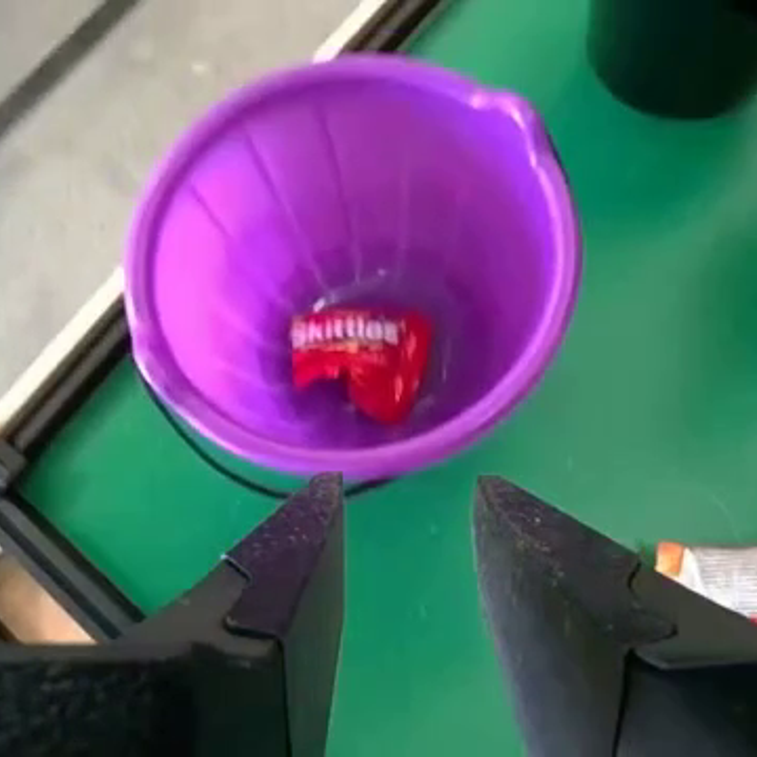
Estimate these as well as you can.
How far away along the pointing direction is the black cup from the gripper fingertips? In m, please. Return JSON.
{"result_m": 0.273}
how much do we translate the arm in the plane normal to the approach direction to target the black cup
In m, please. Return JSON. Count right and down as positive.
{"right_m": 0.156, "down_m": -0.096}
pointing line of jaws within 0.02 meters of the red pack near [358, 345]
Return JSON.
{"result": false}
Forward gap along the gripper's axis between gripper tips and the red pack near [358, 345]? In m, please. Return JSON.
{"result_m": 0.239}
